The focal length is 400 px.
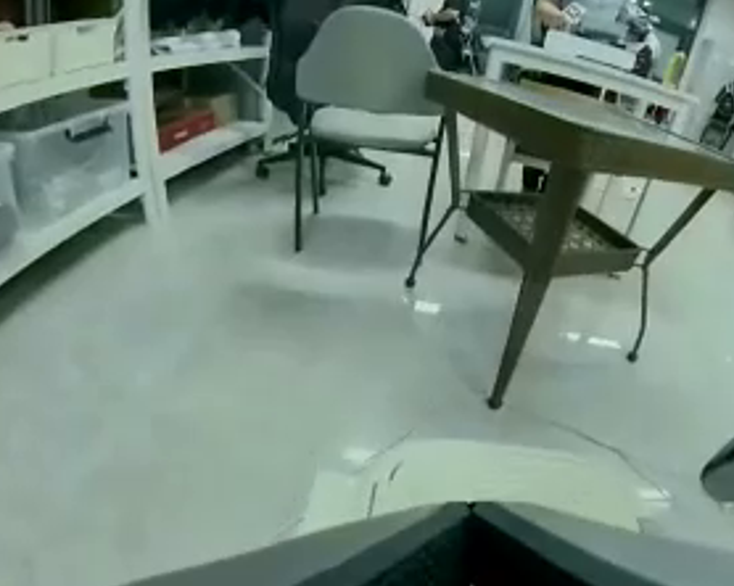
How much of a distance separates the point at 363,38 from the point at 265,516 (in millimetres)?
1092

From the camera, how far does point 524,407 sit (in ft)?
2.941

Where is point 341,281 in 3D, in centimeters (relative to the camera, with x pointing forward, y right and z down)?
(129.3, -8.1, -3.8)

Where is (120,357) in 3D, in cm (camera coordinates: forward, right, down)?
(97.2, -63.3, 15.9)

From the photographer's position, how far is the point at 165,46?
137.0cm

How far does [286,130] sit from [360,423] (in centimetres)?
213.3

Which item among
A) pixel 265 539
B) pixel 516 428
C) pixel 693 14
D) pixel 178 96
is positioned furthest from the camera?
pixel 693 14

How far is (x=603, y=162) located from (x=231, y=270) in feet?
3.713

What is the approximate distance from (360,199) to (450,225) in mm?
446

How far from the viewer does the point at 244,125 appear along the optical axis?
7.176ft

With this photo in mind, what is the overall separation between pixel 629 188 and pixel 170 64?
9.866 ft

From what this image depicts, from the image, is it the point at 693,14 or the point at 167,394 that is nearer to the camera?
the point at 167,394

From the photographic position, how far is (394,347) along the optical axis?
41.72 inches

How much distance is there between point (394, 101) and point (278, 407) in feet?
2.728

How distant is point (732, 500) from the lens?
18.6cm

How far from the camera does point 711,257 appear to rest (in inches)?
68.62

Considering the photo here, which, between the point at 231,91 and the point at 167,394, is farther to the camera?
the point at 231,91

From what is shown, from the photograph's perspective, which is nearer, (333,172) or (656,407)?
(656,407)

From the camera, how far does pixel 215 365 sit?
0.973m

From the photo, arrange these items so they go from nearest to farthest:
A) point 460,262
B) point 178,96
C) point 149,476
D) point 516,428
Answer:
point 149,476
point 516,428
point 460,262
point 178,96

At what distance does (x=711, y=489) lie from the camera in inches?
7.95

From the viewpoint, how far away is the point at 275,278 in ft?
4.214

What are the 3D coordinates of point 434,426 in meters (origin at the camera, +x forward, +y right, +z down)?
(0.854, 0.144, 0.299)
